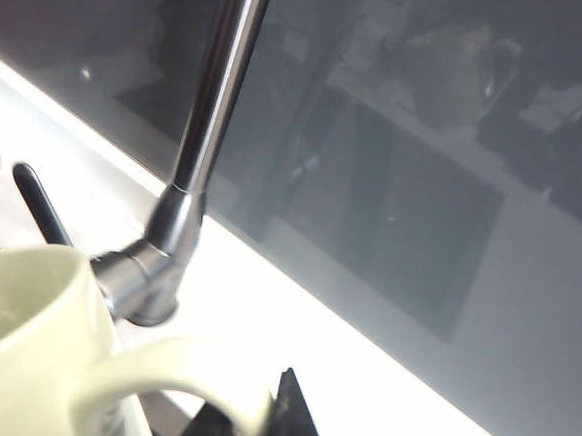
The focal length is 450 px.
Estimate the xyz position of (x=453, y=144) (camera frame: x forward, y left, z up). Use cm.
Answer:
(28.5, -10.3, 4.6)

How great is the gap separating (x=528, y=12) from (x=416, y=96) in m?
0.073

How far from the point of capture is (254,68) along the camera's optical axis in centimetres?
32.8

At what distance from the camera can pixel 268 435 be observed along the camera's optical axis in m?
0.080

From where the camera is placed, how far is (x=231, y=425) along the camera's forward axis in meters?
0.079

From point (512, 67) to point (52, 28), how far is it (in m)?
0.383

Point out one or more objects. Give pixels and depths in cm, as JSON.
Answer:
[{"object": "mug", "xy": [39, 357], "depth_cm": 8.1}, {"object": "pipe", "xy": [204, 143], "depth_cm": 27.9}]

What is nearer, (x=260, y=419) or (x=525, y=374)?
(x=260, y=419)

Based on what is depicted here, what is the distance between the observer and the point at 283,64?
315 mm

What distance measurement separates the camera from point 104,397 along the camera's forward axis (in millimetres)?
82

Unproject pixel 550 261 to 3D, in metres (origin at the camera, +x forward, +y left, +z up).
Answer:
(0.290, -0.167, -0.028)

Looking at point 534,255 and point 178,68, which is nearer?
point 534,255

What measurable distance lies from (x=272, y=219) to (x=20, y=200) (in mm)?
238

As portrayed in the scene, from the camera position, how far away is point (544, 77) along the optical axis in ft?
0.800

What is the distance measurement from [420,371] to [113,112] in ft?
1.163

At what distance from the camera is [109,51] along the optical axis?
39.1 cm

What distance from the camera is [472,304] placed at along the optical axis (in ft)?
1.087

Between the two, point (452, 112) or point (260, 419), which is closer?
point (260, 419)
